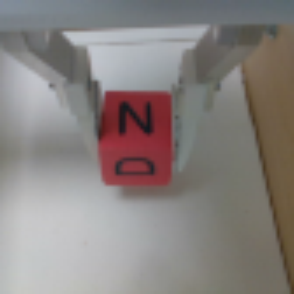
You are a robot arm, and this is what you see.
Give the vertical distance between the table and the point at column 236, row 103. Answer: It's 0.0 centimeters up.
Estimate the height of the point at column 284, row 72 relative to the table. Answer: It's 5.8 centimeters up.
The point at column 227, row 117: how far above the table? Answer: It's 0.0 centimeters up.
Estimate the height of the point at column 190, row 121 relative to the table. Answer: Its height is 4.9 centimeters.
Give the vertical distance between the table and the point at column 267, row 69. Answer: Its height is 4.1 centimeters.
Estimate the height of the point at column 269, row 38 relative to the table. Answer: It's 5.4 centimeters up.
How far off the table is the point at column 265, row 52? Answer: It's 4.5 centimeters up.
